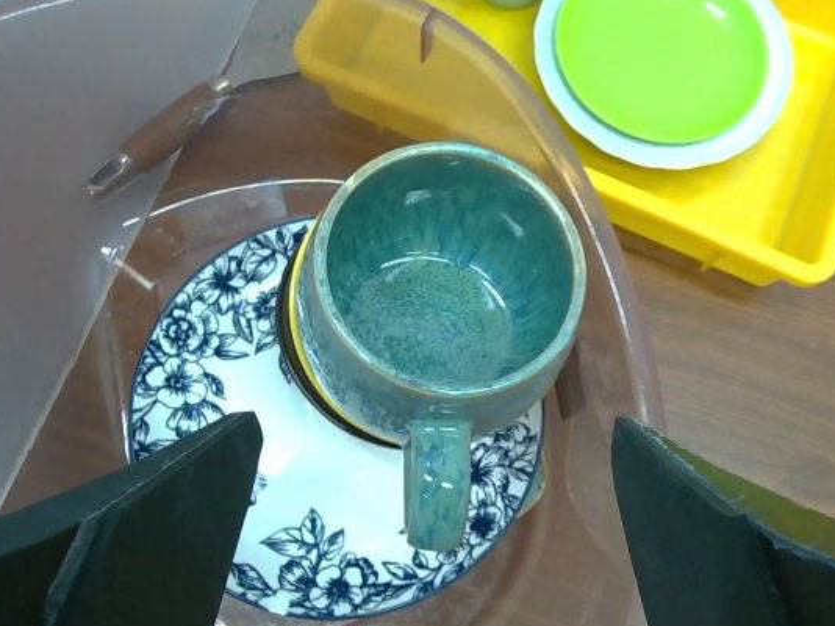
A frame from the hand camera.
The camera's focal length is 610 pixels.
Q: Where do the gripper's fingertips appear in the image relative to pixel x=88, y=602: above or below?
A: above
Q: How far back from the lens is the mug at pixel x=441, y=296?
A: 25.9 cm
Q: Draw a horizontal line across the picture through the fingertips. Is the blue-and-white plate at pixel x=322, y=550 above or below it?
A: below
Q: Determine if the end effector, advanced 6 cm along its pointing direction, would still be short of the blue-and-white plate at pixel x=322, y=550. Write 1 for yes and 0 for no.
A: 0
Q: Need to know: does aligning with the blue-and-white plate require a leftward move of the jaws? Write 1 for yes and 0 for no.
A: 1
